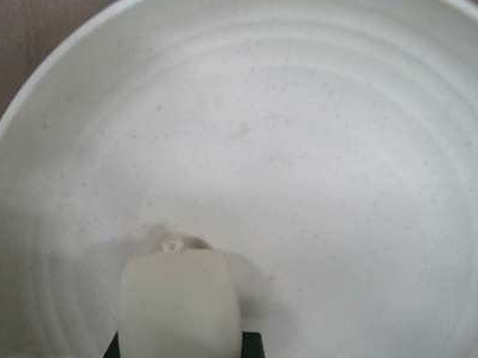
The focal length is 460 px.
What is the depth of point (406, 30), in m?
0.135
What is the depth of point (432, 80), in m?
0.142
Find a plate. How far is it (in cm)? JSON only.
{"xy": [331, 149], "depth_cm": 15.1}
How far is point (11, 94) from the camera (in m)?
0.151
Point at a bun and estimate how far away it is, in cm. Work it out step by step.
Position in the image: (178, 345)
Edges: (121, 349), (240, 349)
Apparent size = 240 - 121 = 119 px
Actual size ≈ 3.5 cm
Depth = focal length × actual size / apparent size = 460 × 3.5 / 119 = 13.5 cm
